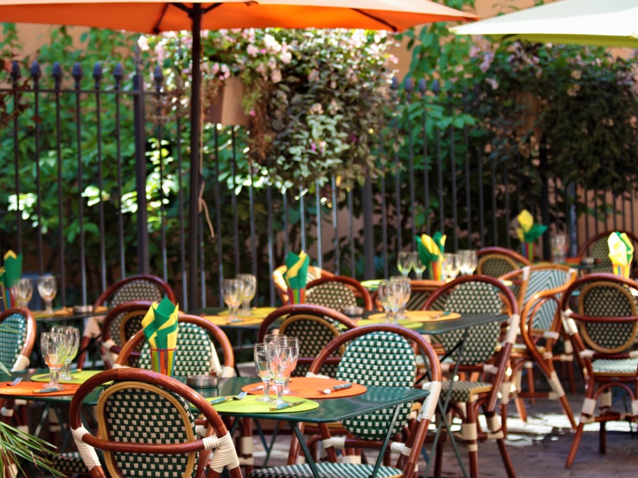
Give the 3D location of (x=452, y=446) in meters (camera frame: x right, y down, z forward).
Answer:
(0.67, 1.04, 6.24)

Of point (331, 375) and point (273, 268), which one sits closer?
point (331, 375)

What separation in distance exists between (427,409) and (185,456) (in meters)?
0.97

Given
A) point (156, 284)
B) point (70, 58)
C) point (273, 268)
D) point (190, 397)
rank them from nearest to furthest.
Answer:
point (190, 397), point (156, 284), point (273, 268), point (70, 58)

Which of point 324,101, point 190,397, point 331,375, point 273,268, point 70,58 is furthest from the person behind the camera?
point 70,58

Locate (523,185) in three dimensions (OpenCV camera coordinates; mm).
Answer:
(1838, -478, 11175)

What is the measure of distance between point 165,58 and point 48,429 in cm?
277

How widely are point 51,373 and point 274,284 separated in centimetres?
449

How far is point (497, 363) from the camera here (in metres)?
6.76

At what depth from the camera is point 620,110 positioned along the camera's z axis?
1064cm

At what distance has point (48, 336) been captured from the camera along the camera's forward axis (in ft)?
14.6

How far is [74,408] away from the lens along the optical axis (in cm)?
366

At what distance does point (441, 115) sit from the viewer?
10404 mm

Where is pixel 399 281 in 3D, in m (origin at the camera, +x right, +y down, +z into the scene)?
(0.39, 0.20, 5.99)

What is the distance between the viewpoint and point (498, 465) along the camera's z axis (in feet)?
21.9

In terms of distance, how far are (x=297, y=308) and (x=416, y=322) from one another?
0.69 metres

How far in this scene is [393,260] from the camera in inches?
447

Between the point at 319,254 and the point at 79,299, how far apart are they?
4217mm

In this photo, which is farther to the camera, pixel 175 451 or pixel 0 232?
pixel 0 232

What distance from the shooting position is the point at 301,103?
327 inches

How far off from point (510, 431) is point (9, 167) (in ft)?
19.4

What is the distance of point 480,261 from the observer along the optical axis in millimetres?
8635

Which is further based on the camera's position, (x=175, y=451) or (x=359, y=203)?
(x=359, y=203)
